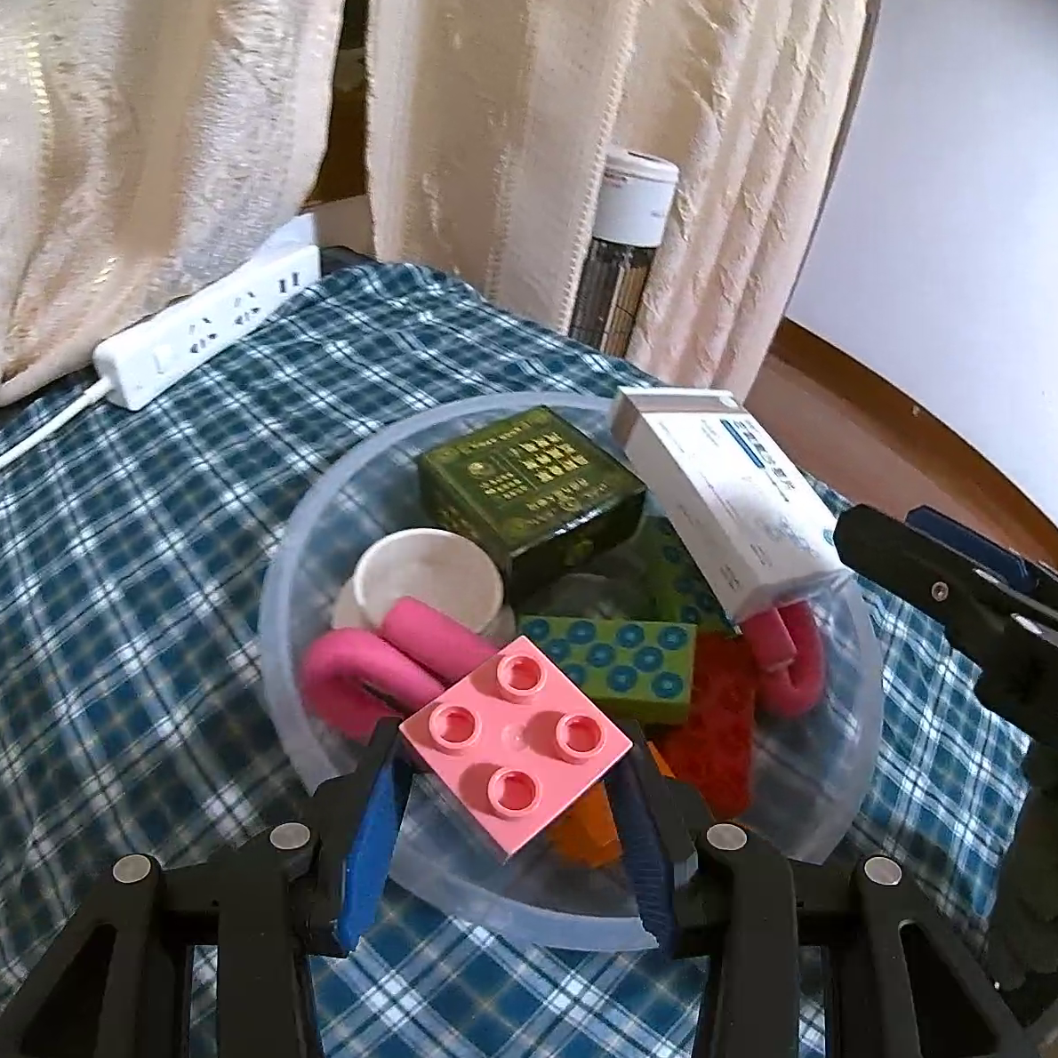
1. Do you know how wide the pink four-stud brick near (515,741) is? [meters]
0.031 m
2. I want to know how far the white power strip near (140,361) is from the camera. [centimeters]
24.7 cm
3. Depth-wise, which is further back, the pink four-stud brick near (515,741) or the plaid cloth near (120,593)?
The plaid cloth
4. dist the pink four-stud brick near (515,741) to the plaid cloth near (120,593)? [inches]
7.5 in
